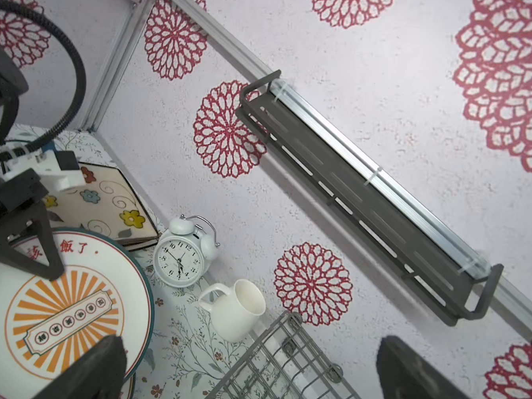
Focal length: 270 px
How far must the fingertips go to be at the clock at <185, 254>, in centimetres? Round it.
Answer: 45cm
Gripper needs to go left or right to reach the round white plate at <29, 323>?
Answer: left
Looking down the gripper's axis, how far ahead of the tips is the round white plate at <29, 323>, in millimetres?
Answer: 118mm
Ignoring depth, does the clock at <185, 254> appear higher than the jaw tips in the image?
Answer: yes
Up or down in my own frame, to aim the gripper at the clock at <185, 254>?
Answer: down
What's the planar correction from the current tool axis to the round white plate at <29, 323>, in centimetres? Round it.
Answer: 22cm to the left; 13cm down
